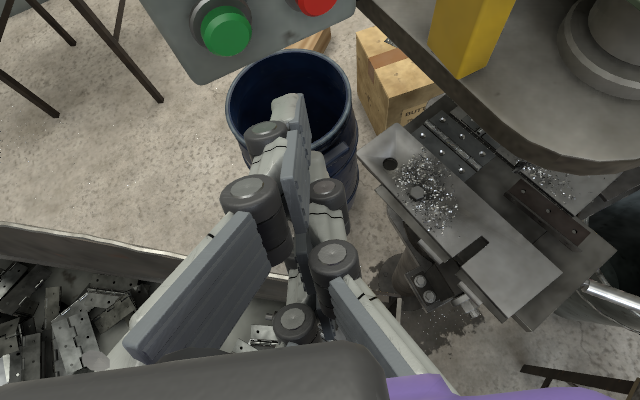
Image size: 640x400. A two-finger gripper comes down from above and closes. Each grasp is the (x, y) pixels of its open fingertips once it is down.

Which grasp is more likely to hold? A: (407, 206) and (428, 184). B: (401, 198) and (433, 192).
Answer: A

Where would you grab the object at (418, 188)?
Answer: [[398, 187], [436, 201]]

